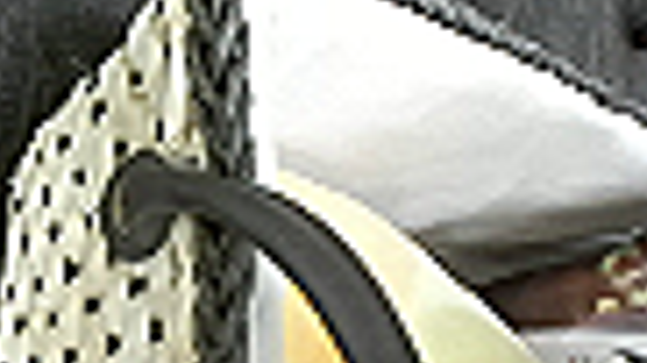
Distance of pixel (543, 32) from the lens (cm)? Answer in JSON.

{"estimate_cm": 63}

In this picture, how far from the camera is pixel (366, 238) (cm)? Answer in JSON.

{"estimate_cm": 25}

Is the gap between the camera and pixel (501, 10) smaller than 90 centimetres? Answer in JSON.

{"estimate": true}

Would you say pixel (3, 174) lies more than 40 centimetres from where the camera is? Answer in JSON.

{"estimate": false}

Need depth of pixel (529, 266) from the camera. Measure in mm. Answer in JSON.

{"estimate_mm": 376}

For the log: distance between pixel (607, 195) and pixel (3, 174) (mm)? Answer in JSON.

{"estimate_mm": 292}

